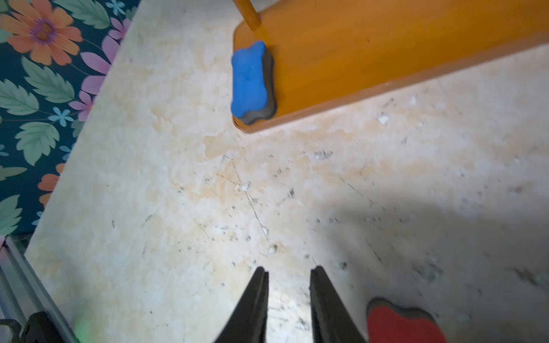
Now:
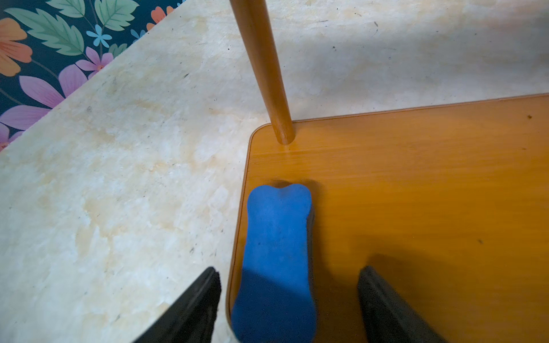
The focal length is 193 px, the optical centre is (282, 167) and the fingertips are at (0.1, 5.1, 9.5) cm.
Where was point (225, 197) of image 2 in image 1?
[226, 77]
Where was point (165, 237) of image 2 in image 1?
[198, 110]
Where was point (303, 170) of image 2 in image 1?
[267, 41]
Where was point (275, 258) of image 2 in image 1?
[247, 79]
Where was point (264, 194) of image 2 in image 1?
[239, 53]
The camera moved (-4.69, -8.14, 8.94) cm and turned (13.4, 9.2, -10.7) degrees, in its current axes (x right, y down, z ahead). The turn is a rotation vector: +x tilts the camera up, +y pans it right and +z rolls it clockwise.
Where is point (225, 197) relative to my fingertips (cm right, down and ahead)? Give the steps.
In image 1: (226, 77)
Lens distortion: small, but non-square pixels can throw off triangulation
Depth ≈ 14.7 cm
Right of the camera = (x − centre x) × depth / focal length = (225 − 282) × 14.7 / 193 = -4.3 cm
Down from the camera = (y − centre y) × depth / focal length = (197 − 167) × 14.7 / 193 = 2.3 cm
Offset = (right, down, depth) − fingertips = (-4.3, 2.3, 14.7) − (0.1, 5.1, 9.5) = (-4.4, -2.8, 5.2) cm
If I closed now, would that point be between the fingertips? no
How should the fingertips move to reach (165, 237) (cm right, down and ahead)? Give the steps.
In image 1: (198, 110)
Lens distortion: small, but non-square pixels can throw off triangulation
Depth ≈ 14.0 cm
Right of the camera ≈ -8.5 cm
Down from the camera ≈ 4.8 cm
Offset = (right, down, depth) − fingertips = (-8.5, 4.8, 14.0) − (0.1, 5.1, 9.5) = (-8.6, -0.3, 4.5) cm
If I closed now, would that point be between the fingertips? no
